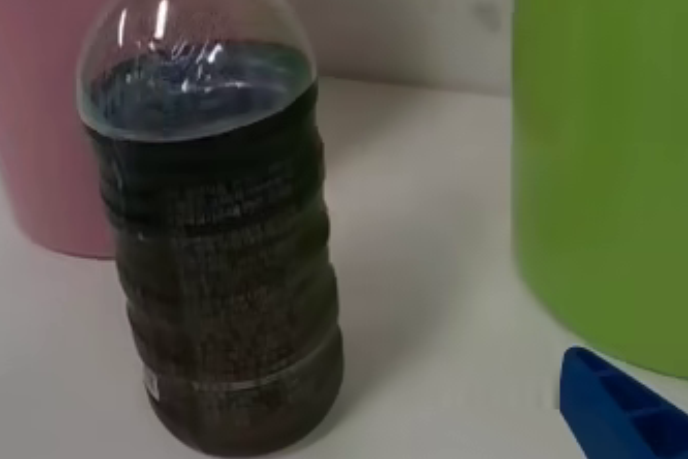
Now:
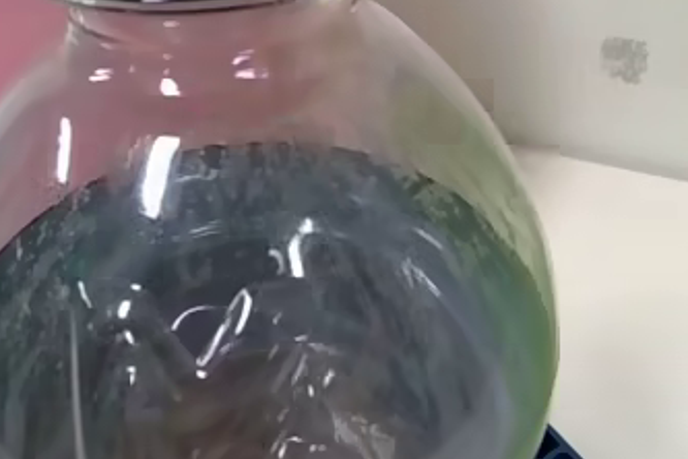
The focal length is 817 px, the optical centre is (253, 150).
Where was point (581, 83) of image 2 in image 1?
[458, 32]
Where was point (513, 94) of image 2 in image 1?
[413, 45]
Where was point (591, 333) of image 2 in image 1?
[447, 189]
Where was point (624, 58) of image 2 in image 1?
[485, 11]
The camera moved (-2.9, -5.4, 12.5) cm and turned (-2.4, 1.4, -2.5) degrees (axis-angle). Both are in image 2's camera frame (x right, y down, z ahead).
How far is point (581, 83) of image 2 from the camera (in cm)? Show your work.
Same point in image 1: (458, 32)
Lens distortion: small
Corrected for the turn = (458, 32) rotated by (2.4, -1.4, 2.5) degrees = (444, 6)
Disparity in x = 444 − 581 = -137 px
Pixels from centre = 444 − 253 = 191 px
Depth = (focal length × move right − pixels from centre × move ahead) / disparity = (817 × (-2.9) − 191 × 12.5) / (-137) = (-2369.3 − 2387.5) / (-137) = -4756.8 / (-137) = 34.7 cm
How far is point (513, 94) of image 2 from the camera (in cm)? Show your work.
Same point in image 1: (413, 45)
Lens distortion: small
Corrected for the turn = (413, 45) rotated by (2.4, -1.4, 2.5) degrees = (398, 17)
Disparity in x = 398 − 513 = -115 px
Pixels from centre = 398 − 253 = 145 px
Depth = (focal length × move right − pixels from centre × move ahead) / disparity = (817 × (-2.9) − 145 × 12.5) / (-115) = (-2369.3 − 1812.5) / (-115) = -4181.8 / (-115) = 36.4 cm
